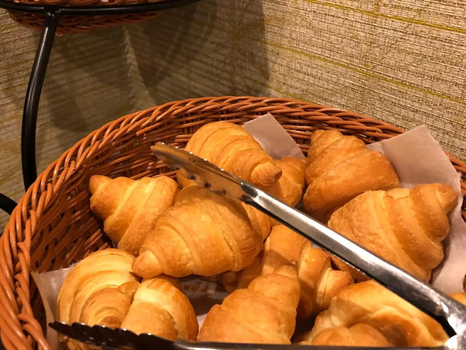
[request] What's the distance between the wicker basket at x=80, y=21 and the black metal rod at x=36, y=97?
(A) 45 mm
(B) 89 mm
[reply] (B)
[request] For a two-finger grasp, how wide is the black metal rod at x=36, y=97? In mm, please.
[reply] 13 mm
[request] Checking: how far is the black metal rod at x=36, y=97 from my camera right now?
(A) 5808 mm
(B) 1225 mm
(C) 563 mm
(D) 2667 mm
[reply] (C)
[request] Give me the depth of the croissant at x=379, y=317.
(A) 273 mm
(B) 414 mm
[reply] (B)
